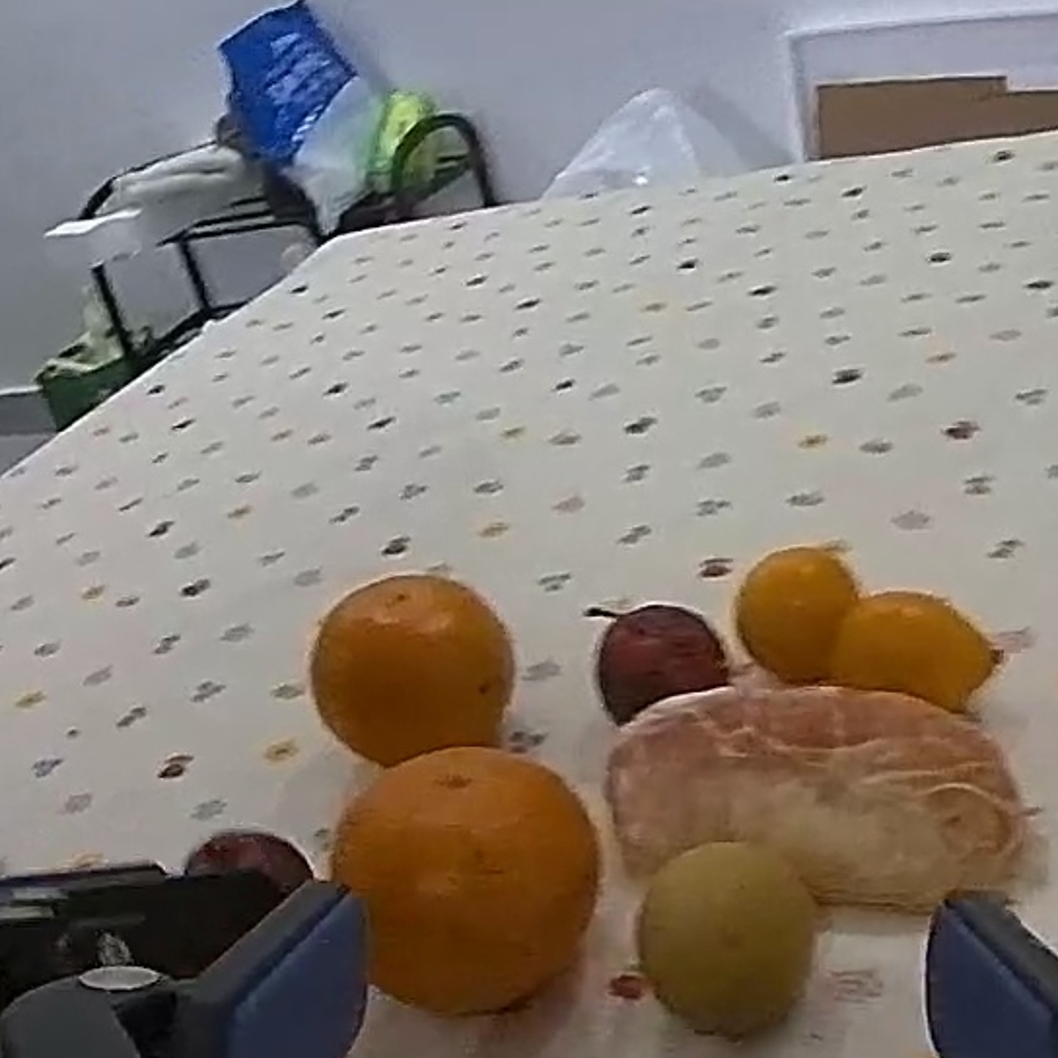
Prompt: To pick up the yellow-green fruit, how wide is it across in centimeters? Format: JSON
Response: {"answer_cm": 2.6}

